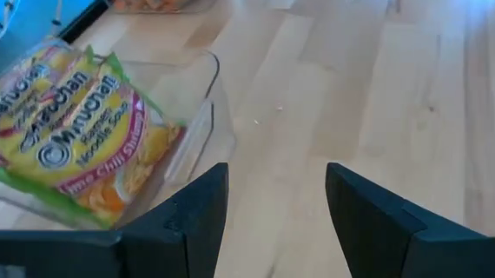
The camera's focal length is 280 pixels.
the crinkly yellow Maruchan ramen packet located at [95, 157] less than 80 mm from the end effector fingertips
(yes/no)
no
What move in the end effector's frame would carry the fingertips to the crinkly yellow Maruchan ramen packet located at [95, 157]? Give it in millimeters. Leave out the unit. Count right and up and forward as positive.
(-140, -51, 114)
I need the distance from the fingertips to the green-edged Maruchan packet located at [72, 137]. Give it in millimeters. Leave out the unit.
195
